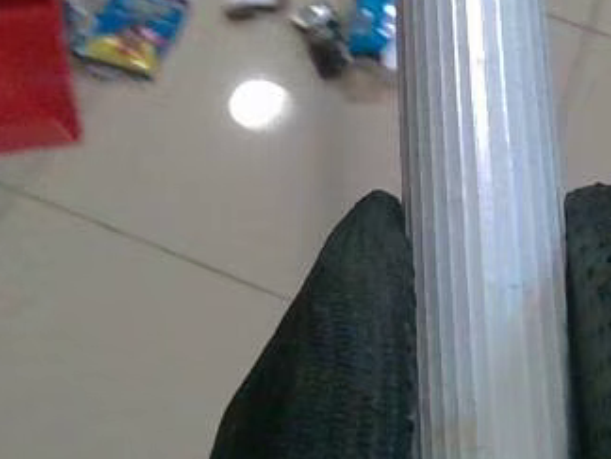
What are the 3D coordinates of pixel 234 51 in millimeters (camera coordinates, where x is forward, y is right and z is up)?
(1052, -95, 244)

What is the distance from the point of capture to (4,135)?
38.68 inches

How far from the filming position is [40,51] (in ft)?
3.390

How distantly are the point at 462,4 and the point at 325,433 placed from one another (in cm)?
6.2

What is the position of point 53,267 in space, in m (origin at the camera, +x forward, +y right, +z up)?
(0.913, -0.278, -0.039)

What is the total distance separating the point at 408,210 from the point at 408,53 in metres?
0.023

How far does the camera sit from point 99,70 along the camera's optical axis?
1032 millimetres

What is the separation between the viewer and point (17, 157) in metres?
0.972

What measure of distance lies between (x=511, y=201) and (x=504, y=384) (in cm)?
2.1

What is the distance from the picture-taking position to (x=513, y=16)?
0.319ft

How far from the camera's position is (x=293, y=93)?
1021 mm

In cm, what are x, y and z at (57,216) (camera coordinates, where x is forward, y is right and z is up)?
(93.8, -28.3, 1.8)

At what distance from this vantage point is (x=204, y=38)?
106.2 cm

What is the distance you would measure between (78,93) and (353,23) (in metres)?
0.370

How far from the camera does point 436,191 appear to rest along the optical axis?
8.9cm

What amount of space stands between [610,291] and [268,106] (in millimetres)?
957

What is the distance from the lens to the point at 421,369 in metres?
0.082

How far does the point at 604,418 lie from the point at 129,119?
978 mm
